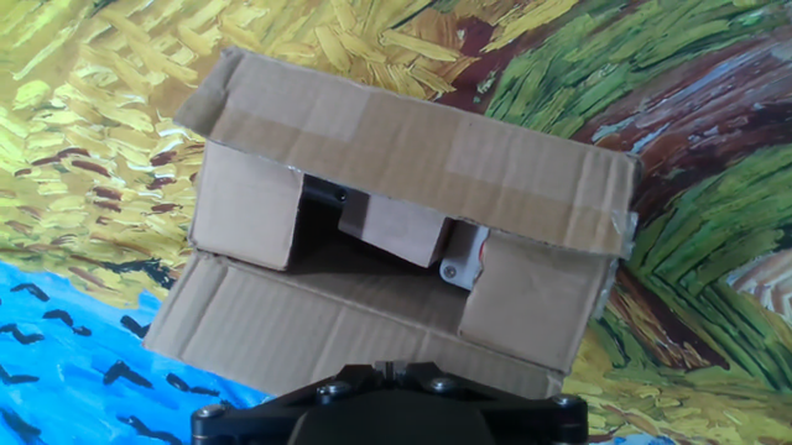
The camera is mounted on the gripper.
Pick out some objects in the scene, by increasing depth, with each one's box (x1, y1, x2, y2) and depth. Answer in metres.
cardboard box: [145, 48, 637, 397], 0.286 m
cardboard box: [338, 190, 452, 267], 0.314 m
white plastic part: [439, 221, 489, 290], 0.336 m

